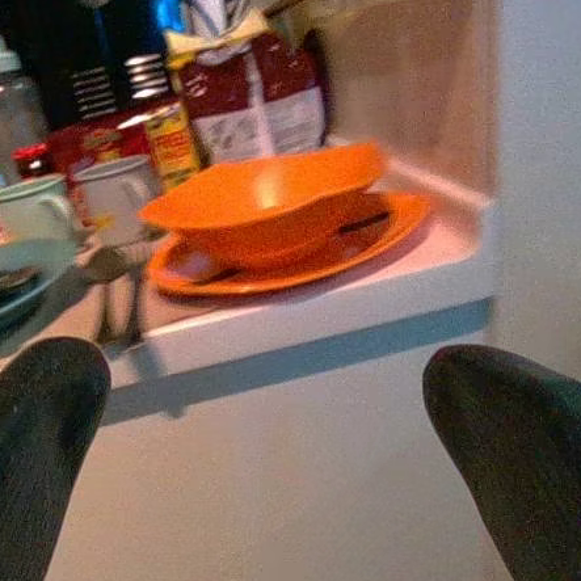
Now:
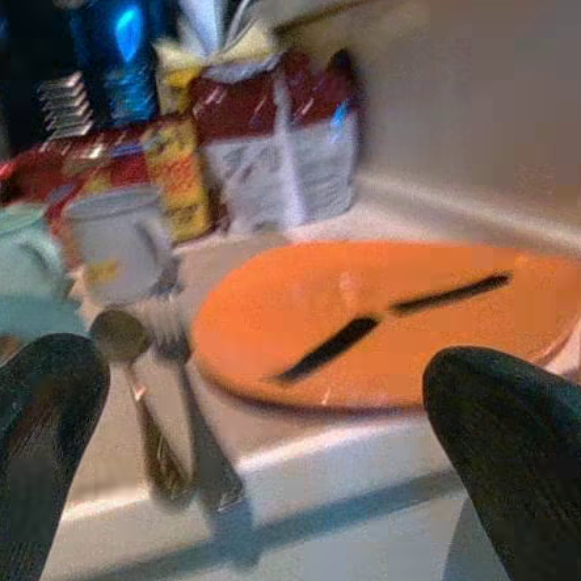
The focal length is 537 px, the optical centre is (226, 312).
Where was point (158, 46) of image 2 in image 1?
[168, 37]
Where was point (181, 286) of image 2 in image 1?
[164, 232]
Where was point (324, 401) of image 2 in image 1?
[214, 294]
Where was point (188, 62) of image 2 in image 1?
[187, 49]
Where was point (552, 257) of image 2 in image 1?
[423, 196]
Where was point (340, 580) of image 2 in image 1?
[249, 433]
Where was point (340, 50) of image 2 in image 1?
[310, 30]
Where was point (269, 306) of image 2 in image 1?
hidden
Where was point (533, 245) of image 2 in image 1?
[415, 188]
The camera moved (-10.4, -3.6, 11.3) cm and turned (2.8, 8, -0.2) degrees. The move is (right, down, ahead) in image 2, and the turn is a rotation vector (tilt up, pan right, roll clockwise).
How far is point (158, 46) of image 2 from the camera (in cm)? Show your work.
In image 1: (168, 37)
Lens distortion: small
Without the rotation = (168, 37) rotated by (-2.8, -8, 0.2) degrees = (94, 63)
Shift in x = 94 - 158 = -64 px
Pixels from centre = 94 - 226 = -132 px
Depth = (focal length * move right - pixels from centre * move ahead) / shift = (537 * (-10.4) - (-132) * 11.3) / (-64) = (-5584.8 - (-1491.6)) / (-64) = -4093.2 / (-64) = 64.0 cm
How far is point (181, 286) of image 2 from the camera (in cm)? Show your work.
In image 1: (164, 232)
Lens distortion: small
Without the rotation = (164, 232) rotated by (-2.8, -8, 0.2) degrees = (87, 257)
Shift in x = 87 - 181 = -94 px
Pixels from centre = 87 - 226 = -139 px
Depth = (focal length * move right - pixels from centre * move ahead) / shift = (537 * (-10.4) - (-139) * 11.3) / (-94) = (-5584.8 - (-1570.7)) / (-94) = -4014.1 / (-94) = 42.7 cm
